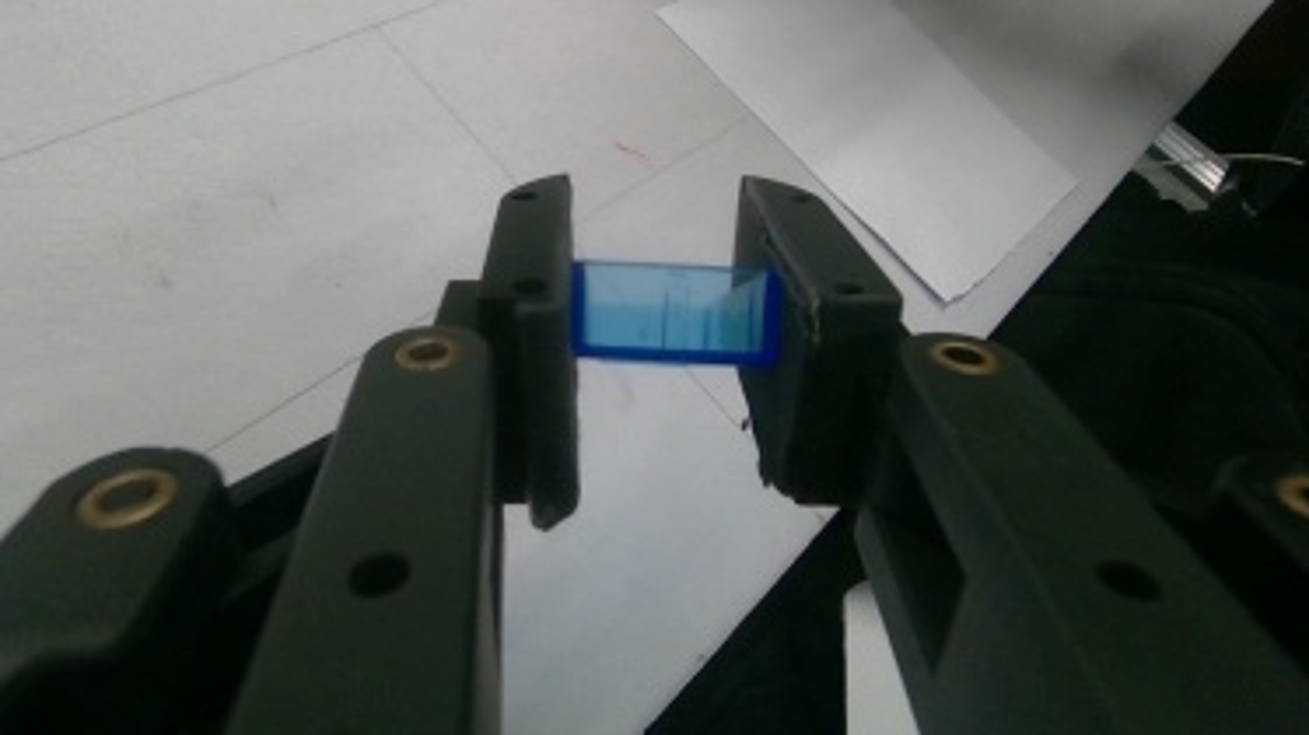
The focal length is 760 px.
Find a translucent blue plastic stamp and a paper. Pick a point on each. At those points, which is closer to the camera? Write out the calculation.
Translucent blue plastic stamp: pixel (659, 313), depth ≈ 10.2 cm
Paper: pixel (831, 64), depth ≈ 29.2 cm
Compare the depths: 10.2 < 29.2
Answer: translucent blue plastic stamp
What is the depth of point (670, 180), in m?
0.242
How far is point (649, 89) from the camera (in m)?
0.259
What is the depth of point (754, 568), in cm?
18.9
